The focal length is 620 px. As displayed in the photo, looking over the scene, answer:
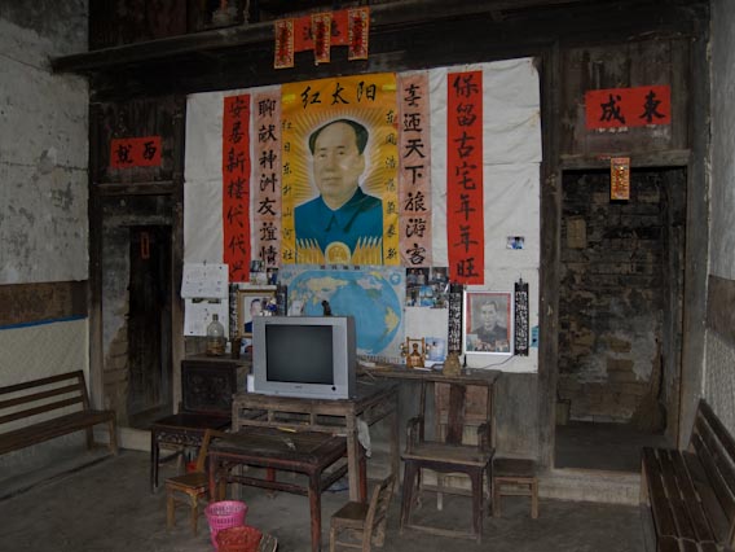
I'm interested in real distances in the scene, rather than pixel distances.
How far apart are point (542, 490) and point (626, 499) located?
0.66 metres

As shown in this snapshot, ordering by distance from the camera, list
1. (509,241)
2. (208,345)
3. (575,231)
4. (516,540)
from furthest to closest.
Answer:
(575,231) > (208,345) > (509,241) > (516,540)

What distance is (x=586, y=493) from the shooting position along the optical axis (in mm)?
5124

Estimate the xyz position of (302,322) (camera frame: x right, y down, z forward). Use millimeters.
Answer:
(-527, 371, 5058)

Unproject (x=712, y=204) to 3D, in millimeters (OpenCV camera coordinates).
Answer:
(2669, -556, 4763)

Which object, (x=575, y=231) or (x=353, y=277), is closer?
(x=353, y=277)

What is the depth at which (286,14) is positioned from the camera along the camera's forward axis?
6.17 m

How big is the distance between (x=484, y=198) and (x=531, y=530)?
269 cm

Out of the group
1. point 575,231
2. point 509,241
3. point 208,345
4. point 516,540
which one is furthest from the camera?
point 575,231

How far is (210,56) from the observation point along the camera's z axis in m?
6.23

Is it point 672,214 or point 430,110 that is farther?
point 672,214

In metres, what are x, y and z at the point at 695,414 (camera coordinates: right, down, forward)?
(2.54, 1.07, 4.78)

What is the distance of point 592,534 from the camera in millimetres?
4503

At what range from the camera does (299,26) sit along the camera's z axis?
18.1 feet

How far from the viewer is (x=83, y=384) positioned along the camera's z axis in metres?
6.78

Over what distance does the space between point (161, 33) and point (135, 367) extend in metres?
4.03

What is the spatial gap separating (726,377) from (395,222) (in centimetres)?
291

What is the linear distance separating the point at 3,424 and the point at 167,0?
4.50 meters

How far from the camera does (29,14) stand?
6.28m

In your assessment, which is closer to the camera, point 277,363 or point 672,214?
point 277,363

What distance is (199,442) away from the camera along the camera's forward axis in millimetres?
5318

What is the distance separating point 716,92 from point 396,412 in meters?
3.59

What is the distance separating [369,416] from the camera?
17.0 feet
